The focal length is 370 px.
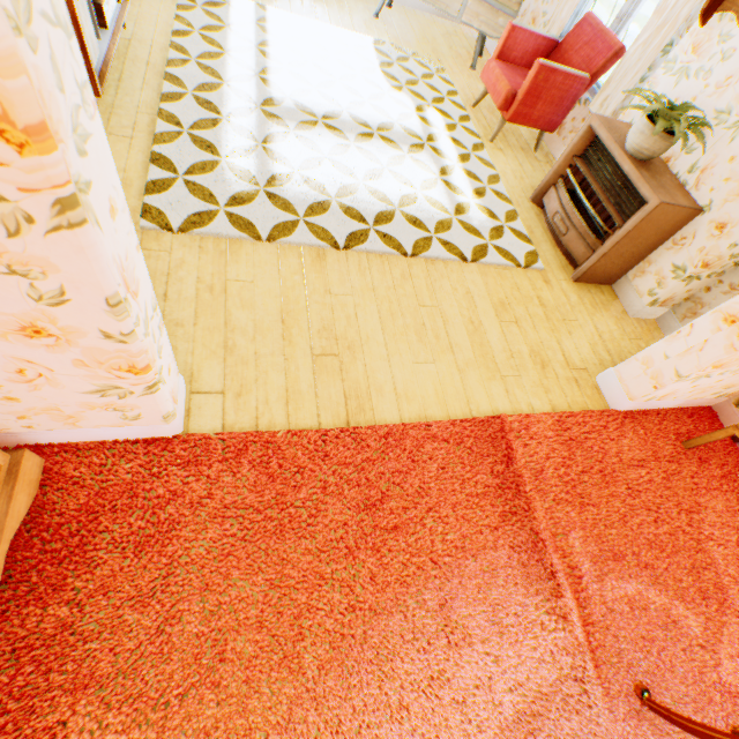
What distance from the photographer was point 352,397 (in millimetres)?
2273

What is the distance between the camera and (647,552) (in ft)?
7.61

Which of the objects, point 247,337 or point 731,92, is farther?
point 731,92

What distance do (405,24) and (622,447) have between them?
658 centimetres

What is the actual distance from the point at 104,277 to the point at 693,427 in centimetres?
397

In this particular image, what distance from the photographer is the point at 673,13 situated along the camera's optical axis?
336 centimetres

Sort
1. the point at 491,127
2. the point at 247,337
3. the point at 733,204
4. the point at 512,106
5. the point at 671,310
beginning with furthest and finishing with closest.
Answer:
the point at 491,127
the point at 512,106
the point at 671,310
the point at 733,204
the point at 247,337

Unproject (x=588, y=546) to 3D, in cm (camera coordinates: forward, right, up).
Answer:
(222, 131, -106)

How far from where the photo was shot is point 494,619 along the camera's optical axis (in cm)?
187

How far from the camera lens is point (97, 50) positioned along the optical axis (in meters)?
2.78

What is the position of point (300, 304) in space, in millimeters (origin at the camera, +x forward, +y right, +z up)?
(2504, -466, 442)

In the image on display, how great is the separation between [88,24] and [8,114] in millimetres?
3205

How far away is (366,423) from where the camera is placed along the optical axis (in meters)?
2.22

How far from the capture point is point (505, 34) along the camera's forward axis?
421cm

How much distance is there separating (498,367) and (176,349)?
215 centimetres

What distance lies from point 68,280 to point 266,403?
1279mm

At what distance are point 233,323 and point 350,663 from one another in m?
1.86

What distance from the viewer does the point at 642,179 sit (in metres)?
2.93

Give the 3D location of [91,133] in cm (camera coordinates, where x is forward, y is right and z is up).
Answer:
(79, -59, 50)

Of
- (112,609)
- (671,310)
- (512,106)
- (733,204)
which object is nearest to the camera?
(112,609)

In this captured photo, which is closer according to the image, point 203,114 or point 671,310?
point 203,114

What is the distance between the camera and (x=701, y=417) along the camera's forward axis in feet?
10.2
